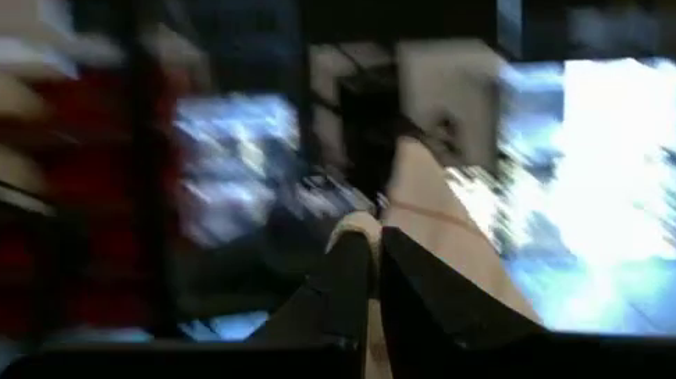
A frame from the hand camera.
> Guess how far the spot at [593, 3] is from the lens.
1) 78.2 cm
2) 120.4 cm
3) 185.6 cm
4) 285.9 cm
4
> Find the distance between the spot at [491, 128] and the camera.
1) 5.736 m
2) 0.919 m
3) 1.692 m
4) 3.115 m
4
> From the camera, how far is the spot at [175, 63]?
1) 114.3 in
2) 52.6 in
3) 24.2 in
1
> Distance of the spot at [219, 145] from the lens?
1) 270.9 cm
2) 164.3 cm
1
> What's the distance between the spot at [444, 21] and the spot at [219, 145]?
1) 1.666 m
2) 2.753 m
1
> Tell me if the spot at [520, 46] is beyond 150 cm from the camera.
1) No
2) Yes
2
